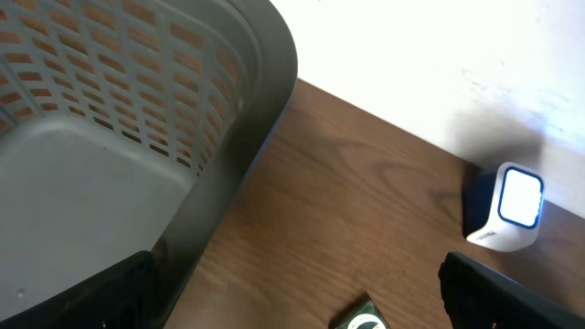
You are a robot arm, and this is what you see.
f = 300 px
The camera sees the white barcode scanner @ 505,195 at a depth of 44 cm.
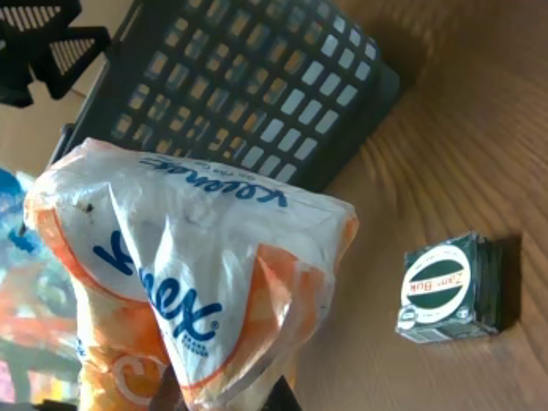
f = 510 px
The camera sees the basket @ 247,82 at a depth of 51 cm.
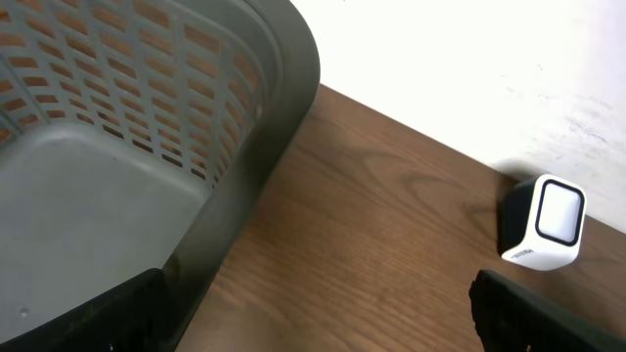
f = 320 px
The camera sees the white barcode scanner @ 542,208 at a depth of 44 cm.
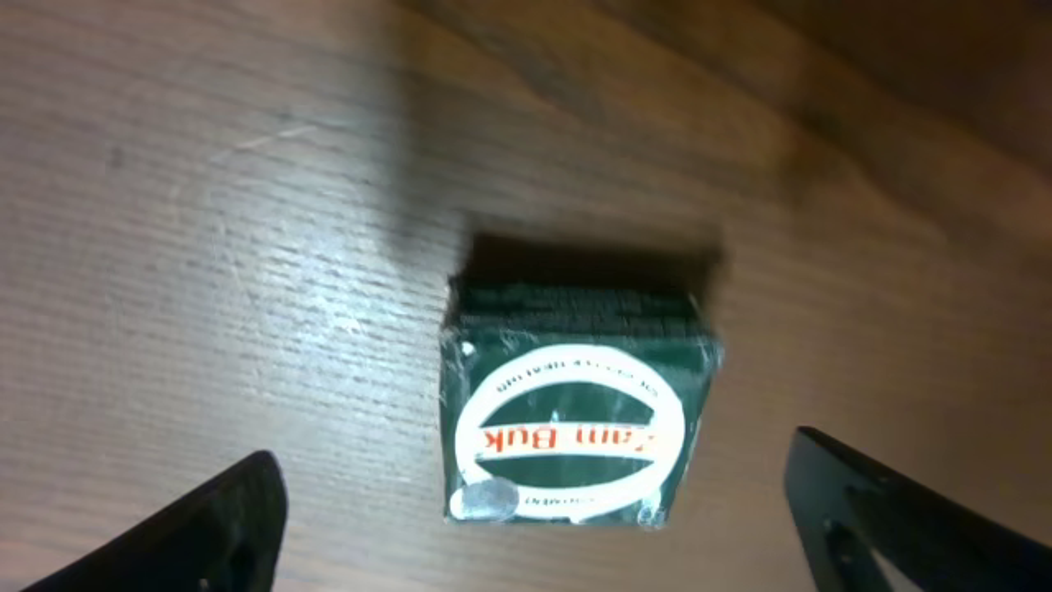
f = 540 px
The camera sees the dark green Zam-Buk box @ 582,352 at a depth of 11 cm.
